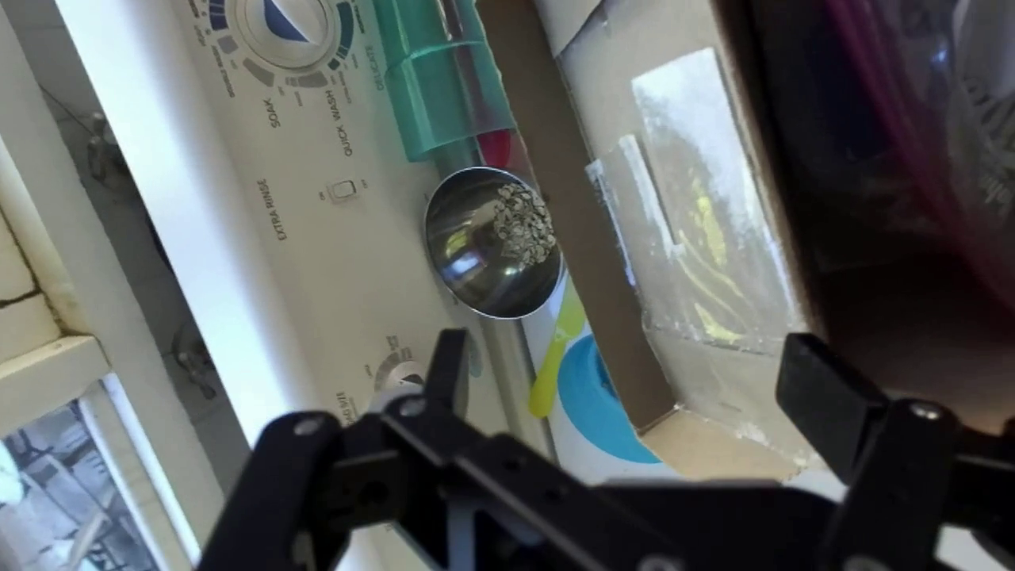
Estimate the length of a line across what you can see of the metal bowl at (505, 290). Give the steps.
Actual size ≈ 12.1 cm
Edge pixels: (456, 172), (523, 317)
Size in the image = √((523 - 456)² + (317 - 172)²) = 160 px
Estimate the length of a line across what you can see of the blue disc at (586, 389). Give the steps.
Actual size ≈ 9.9 cm
Edge pixels: (566, 352), (624, 459)
Size in the image = √((624 - 566)² + (459 - 352)²) = 122 px
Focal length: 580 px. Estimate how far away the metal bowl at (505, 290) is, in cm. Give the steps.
Depth = focal length × actual size / size in the image = 580 × 12.1 / 160 = 43.9 cm
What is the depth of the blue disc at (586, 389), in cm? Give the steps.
Depth = focal length × actual size / size in the image = 580 × 9.9 / 122 = 47.1 cm
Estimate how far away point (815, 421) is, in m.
0.140
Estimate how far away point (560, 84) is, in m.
0.276
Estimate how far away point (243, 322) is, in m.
0.424
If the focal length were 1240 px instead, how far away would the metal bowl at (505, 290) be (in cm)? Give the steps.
Depth = focal length × actual size / size in the image = 1240 × 12.1 / 160 = 93.8 cm
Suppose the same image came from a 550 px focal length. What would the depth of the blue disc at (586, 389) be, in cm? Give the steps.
Depth = focal length × actual size / size in the image = 550 × 9.9 / 122 = 44.6 cm
